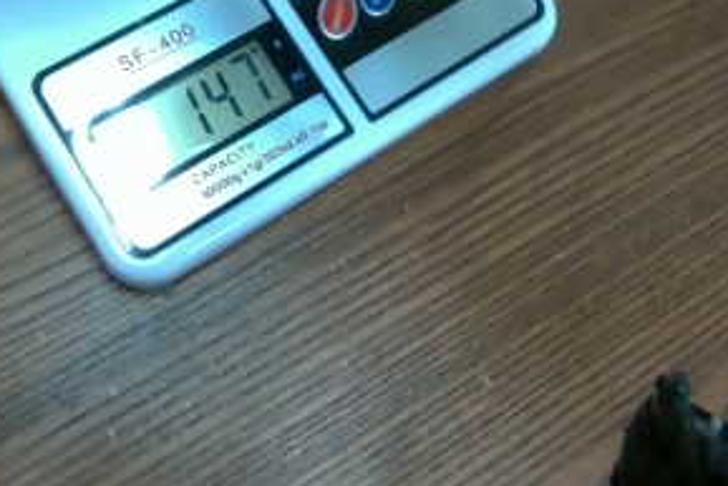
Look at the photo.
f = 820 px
(1) What's the overall length of the display? (Unit: inches) Tell me briefly.
Solution: Along its longest axis, the display measures 1.9 inches.
(2) Width of the display please. (Unit: inches) Tell me briefly.
Solution: The display is approximately 0.8 inches in width.
